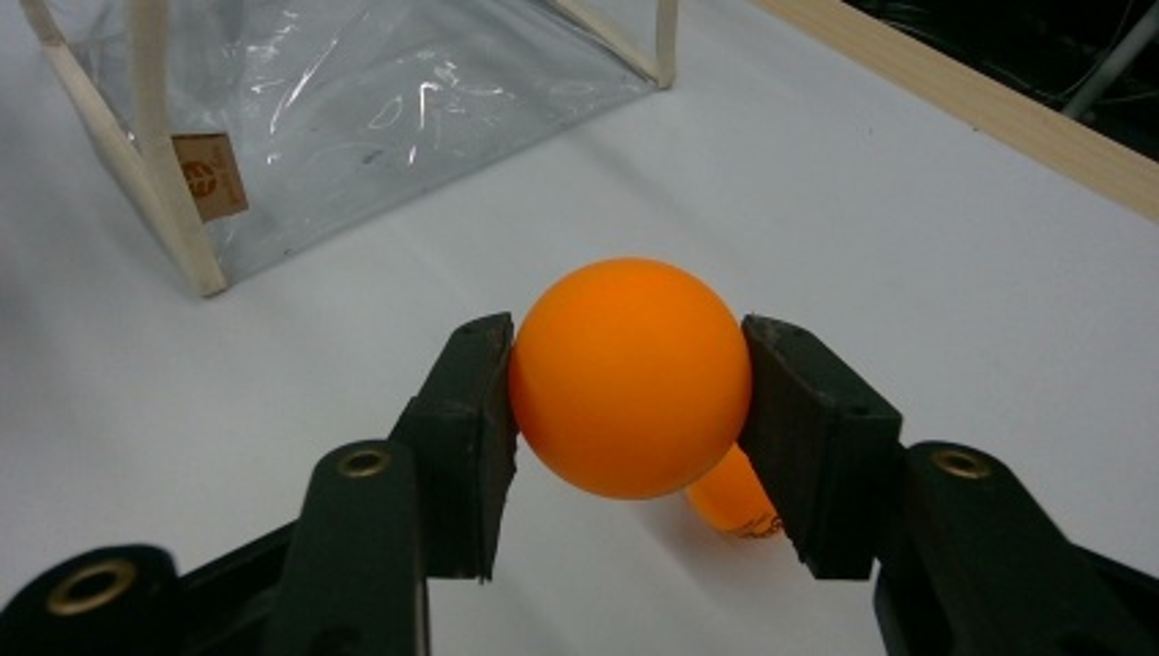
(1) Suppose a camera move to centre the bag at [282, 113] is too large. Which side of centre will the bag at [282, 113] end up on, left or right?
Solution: right
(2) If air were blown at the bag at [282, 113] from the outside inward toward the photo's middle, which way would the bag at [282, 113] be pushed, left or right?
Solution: right
